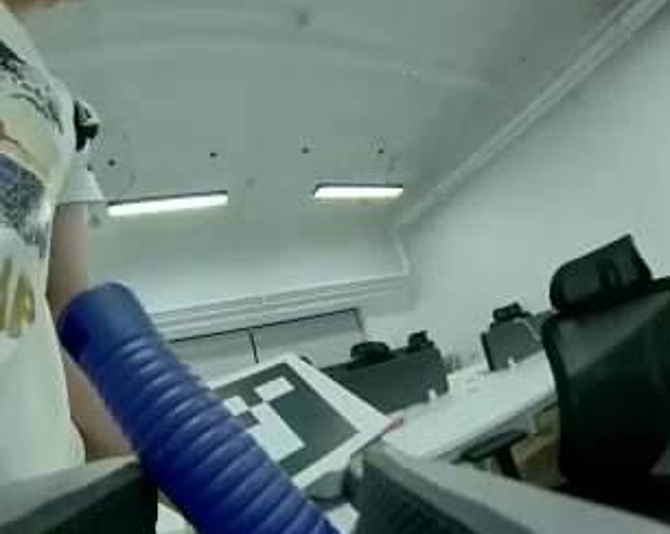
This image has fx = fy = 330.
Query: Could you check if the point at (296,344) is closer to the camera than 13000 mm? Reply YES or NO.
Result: YES
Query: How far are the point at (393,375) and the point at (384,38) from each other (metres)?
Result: approx 3.070 m
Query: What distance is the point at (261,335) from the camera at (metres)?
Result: Approximately 4.945 m.
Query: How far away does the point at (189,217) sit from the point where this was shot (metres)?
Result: Estimated at 4.583 m.
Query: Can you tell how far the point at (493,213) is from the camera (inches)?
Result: The camera is 177.8 in from the point at (493,213).
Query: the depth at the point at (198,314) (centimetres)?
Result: Looks like 432.0 cm.
